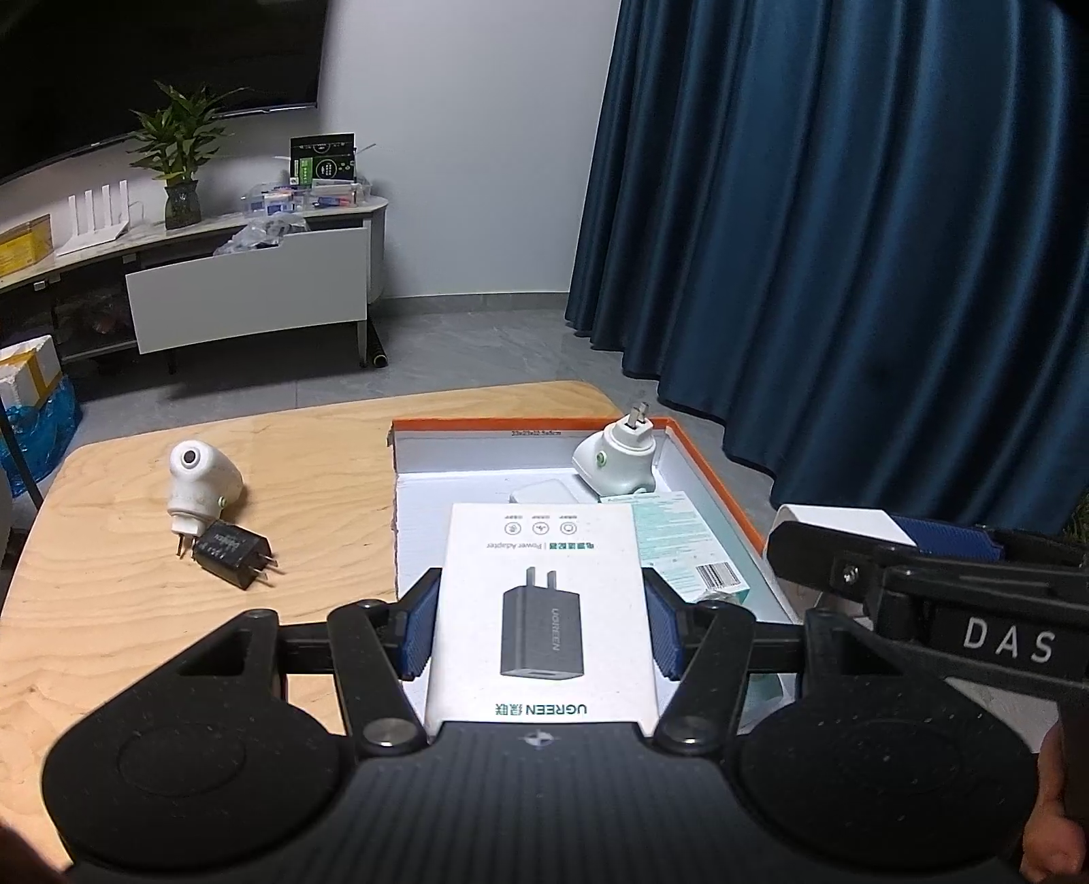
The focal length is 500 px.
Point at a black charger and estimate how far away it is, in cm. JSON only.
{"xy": [231, 551], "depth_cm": 25.6}
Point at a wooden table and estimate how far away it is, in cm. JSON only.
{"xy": [148, 612], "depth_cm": 22.2}
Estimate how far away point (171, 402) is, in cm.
106.2
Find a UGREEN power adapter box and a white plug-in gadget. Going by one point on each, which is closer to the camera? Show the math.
UGREEN power adapter box: pixel (544, 612), depth ≈ 11.2 cm
White plug-in gadget: pixel (616, 457), depth ≈ 35.2 cm
Compare the depths: 11.2 < 35.2
Closer to the camera: UGREEN power adapter box
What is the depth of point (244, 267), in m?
0.92
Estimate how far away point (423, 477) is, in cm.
37.3
